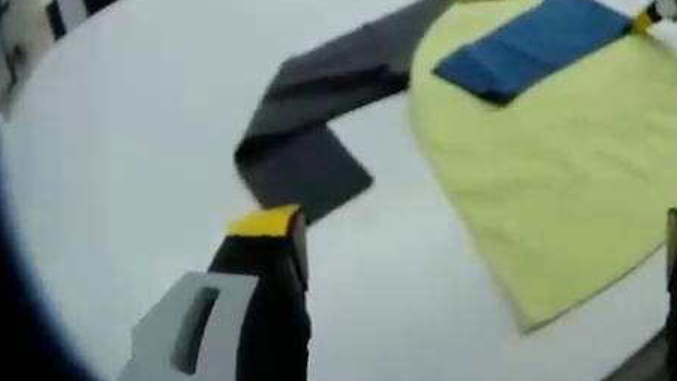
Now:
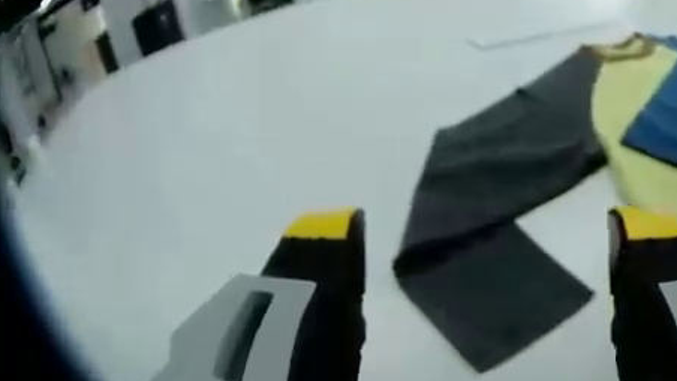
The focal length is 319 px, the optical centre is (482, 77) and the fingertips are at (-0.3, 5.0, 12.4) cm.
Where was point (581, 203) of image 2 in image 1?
[381, 114]
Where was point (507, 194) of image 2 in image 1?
[323, 104]
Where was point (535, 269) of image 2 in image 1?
[330, 159]
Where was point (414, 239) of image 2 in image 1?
[251, 135]
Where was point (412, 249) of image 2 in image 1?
[248, 143]
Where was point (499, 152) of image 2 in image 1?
[326, 72]
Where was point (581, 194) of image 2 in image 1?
[381, 108]
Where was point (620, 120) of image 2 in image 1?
[441, 52]
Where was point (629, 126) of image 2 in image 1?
[447, 58]
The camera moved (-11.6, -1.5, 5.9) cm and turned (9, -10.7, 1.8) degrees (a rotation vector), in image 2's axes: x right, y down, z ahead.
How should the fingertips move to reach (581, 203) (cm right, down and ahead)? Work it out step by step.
Same point in image 1: (381, 114)
Lens distortion: too large to triangulate
Depth by eye ≈ 22.3 cm
Right of the camera ≈ 7.6 cm
Down from the camera ≈ 9.6 cm
From the fingertips = (right, down, depth) - fingertips = (7.6, 9.6, 22.3) - (-0.3, 5.0, 12.4) = (7.9, 4.6, 9.9) cm
Would closing now pinch that exact spot? no
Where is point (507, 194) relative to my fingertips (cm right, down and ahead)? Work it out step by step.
Same point in image 1: (323, 104)
Lens distortion: too large to triangulate
Depth by eye ≈ 23.5 cm
Right of the camera ≈ 1.9 cm
Down from the camera ≈ 9.0 cm
From the fingertips = (right, down, depth) - fingertips = (1.9, 9.0, 23.5) - (-0.3, 5.0, 12.4) = (2.2, 4.0, 11.1) cm
Would closing now pinch that exact spot? no
